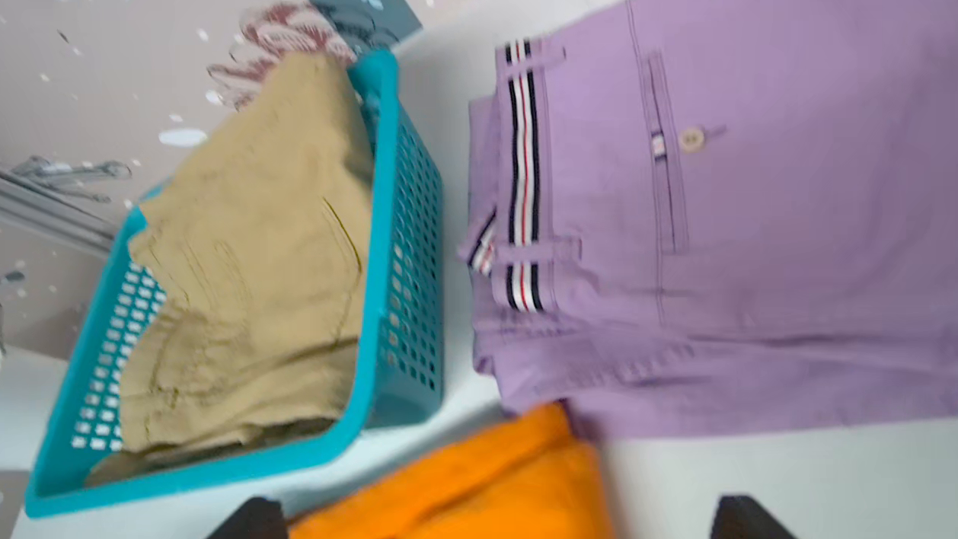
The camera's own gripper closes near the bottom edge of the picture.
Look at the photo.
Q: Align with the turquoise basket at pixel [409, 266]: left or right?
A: left
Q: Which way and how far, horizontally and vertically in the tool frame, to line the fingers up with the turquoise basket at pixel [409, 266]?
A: left: 5.2 cm, down: 7.2 cm
